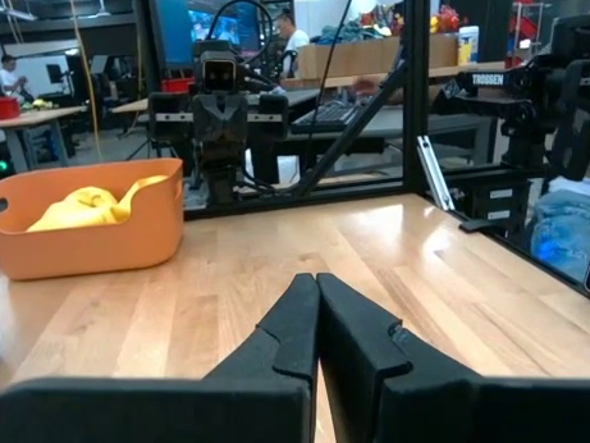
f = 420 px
Q1. Need the camera-distance difference: the point at (179, 135) minus the point at (469, 286). Use centimetres.
A1. About 12.3 centimetres

Q2. Relative to the camera, is the point at (108, 289) farther off than the point at (485, 301)? True or false?
A2. True

Q3. Could you estimate how far the point at (493, 249) is from the camera? Use centimetres.
A3. About 54.7 centimetres

